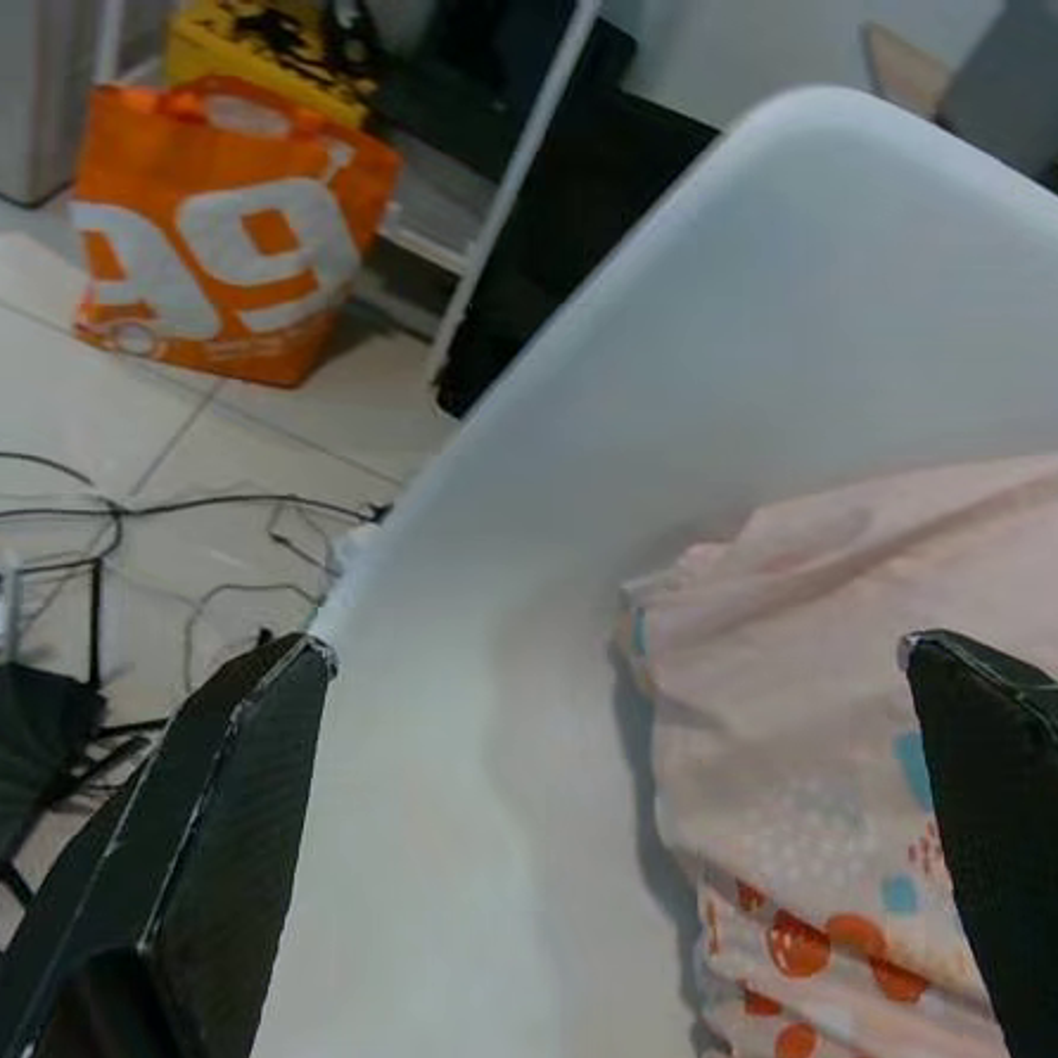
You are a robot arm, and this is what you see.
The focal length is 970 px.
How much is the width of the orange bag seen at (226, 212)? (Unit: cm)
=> It measures about 33.7 cm.
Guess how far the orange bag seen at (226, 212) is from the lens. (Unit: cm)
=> It's 113.2 cm away.
